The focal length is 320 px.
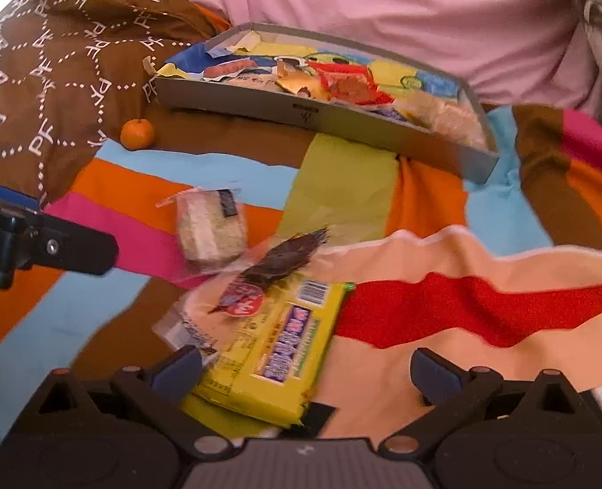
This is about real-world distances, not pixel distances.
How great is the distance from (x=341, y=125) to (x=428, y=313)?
0.18 meters

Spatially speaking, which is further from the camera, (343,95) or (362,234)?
(343,95)

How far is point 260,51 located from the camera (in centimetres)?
41.7

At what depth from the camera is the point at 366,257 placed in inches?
8.66

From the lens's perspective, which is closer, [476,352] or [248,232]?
[476,352]

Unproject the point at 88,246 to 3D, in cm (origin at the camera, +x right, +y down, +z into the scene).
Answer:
(-8.0, -0.1, 10.4)

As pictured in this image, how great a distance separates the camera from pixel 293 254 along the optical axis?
19.9cm

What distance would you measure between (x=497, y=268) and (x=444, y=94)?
31.5 centimetres

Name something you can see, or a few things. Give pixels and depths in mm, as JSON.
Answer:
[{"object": "yellow packet", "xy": [273, 353], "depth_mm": 154}]

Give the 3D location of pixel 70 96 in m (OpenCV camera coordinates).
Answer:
(-0.231, -0.155, 0.242)

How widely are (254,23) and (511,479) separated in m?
0.56

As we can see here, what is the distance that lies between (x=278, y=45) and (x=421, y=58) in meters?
0.22

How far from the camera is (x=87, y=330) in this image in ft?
0.49

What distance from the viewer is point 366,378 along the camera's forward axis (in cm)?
16.2

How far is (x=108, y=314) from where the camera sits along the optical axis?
0.548 feet

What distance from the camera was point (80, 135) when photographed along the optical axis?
255 mm

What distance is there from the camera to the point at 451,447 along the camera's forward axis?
0.05m

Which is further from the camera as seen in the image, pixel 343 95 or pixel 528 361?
pixel 343 95
